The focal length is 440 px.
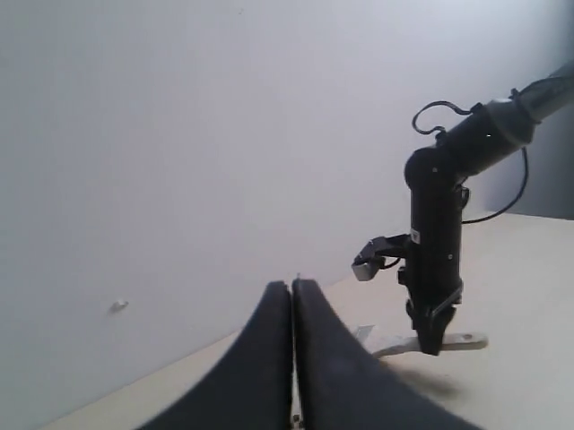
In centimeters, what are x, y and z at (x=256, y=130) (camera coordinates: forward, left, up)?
(72.6, 4.7, 10.7)

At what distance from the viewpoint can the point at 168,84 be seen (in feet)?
2.078

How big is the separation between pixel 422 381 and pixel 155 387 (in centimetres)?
37.9

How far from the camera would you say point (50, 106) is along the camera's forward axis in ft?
1.842

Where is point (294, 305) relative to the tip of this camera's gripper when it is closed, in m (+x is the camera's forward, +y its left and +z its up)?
(-0.019, 0.000, 0.007)

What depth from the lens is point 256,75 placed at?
71.1cm

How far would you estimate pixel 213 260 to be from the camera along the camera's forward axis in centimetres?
71.8

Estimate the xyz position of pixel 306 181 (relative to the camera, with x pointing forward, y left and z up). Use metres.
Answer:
(0.797, -0.038, 0.025)

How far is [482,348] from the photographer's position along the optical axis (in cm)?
54.6

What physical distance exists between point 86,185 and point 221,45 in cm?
28.3

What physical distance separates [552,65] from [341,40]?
678 millimetres

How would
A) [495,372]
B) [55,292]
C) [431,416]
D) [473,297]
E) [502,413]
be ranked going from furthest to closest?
1. [473,297]
2. [55,292]
3. [495,372]
4. [502,413]
5. [431,416]

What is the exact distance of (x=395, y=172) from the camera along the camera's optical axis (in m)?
0.914

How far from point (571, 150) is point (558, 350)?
923 mm

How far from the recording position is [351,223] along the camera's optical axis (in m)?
0.869

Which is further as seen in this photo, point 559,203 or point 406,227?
point 559,203

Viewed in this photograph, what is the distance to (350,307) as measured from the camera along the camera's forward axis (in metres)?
0.764

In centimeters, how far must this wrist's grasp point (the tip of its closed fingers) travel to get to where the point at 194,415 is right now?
5.9

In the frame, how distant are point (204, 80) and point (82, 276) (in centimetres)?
33.0

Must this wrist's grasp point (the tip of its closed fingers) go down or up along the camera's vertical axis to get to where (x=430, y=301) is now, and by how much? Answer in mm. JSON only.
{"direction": "down", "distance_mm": 92}

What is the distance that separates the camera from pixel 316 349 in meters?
0.082

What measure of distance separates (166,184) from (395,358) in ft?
1.334

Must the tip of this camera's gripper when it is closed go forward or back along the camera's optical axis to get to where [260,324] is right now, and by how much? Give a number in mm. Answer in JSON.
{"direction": "back", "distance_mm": 28}

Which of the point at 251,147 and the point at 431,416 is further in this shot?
the point at 251,147

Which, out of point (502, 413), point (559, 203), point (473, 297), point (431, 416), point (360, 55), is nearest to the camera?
point (431, 416)

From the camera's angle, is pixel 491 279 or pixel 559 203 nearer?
pixel 491 279

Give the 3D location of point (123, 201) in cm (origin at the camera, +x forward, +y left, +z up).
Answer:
(62.8, 22.9, -0.8)
